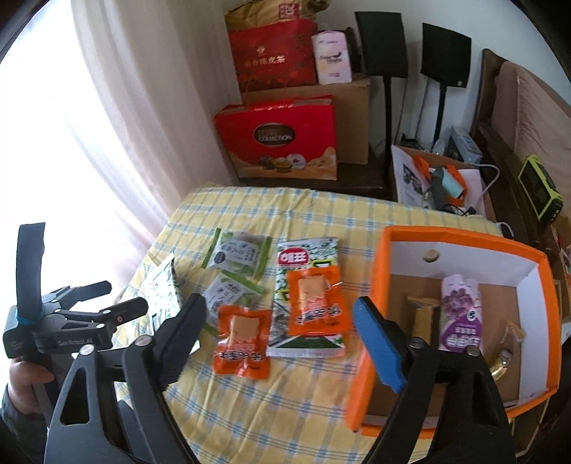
The estimated depth of the surface at x=239, y=205 from the camera is 35.5 cm.
From the lens, the surface at x=372, y=386 is about 11.0 cm away.
From where the picture was taken, the surface at x=314, y=356 is about 19.2 cm away.
Judging by eye, the surface at x=183, y=84 is 34.1 cm from the camera.
Along the camera's viewing axis, the surface at x=114, y=287 is 45.7 cm out.
The 3D distance between the surface at x=239, y=205 and the surface at x=129, y=328 comes to 26.7 cm.
Looking through the camera, the surface at x=155, y=225 is about 44.3 cm away.
The surface at x=129, y=328 is at a depth of 24.9 cm.
